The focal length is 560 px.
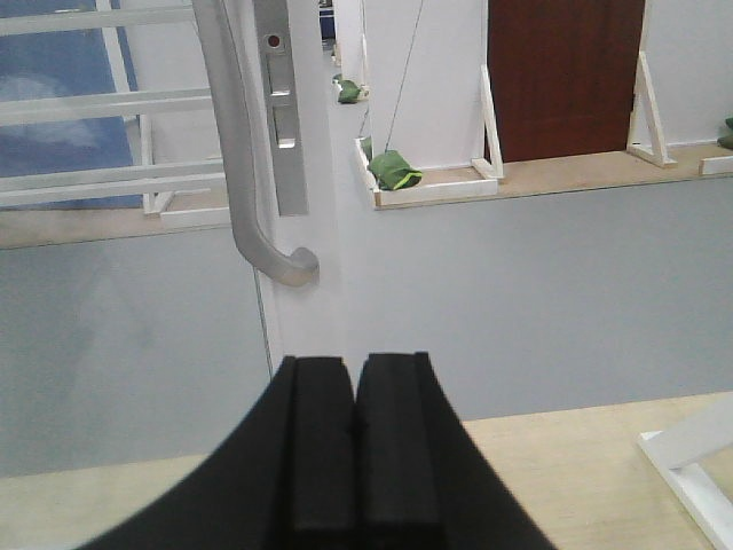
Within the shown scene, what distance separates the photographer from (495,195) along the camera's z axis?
307.6cm

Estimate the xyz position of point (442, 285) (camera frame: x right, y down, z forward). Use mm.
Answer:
(343, 137, 2244)

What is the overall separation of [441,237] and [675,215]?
1.056 m

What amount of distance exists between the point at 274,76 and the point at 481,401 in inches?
53.32

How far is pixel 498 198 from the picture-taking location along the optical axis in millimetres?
3042

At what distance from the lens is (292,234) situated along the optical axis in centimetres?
52.1

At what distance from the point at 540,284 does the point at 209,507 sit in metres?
2.218

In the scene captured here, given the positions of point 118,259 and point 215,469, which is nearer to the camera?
point 215,469

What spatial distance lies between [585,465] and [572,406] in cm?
31.0

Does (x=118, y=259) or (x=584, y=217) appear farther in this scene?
(x=584, y=217)

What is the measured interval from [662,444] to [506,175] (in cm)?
229.6

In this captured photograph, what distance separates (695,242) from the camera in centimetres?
236.3

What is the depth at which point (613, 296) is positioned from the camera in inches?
80.41

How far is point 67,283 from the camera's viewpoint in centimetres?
55.5

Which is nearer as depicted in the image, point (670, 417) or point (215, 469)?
point (215, 469)

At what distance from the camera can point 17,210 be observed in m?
0.512

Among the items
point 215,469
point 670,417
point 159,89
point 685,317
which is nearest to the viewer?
point 215,469

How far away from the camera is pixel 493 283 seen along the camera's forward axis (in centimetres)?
221.5

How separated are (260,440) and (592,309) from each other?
2.073 meters

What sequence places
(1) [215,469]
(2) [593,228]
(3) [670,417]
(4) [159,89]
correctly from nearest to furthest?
(1) [215,469], (4) [159,89], (3) [670,417], (2) [593,228]

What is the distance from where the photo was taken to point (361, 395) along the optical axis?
0.319ft

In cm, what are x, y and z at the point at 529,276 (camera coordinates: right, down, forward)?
(68.2, 10.0, 223.2)

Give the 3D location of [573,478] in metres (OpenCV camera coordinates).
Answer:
(0.468, 0.491, 1.235)
